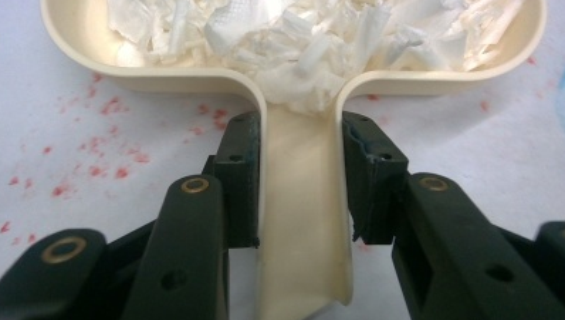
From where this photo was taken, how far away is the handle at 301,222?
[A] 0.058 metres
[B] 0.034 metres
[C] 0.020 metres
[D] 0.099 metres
D

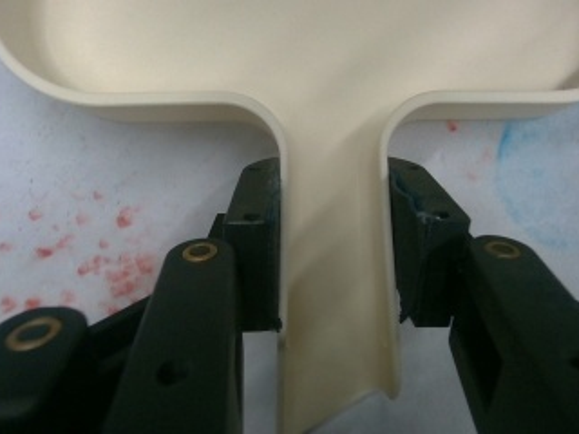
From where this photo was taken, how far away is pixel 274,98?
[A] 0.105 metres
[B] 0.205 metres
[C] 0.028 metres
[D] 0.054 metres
A

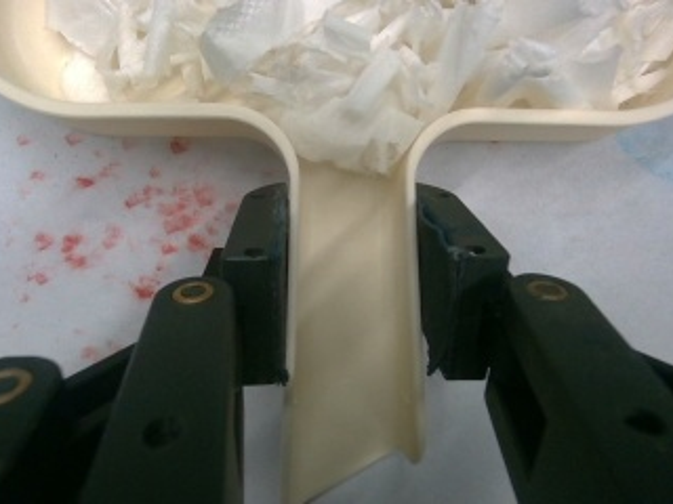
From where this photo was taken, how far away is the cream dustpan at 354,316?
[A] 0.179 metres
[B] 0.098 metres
B

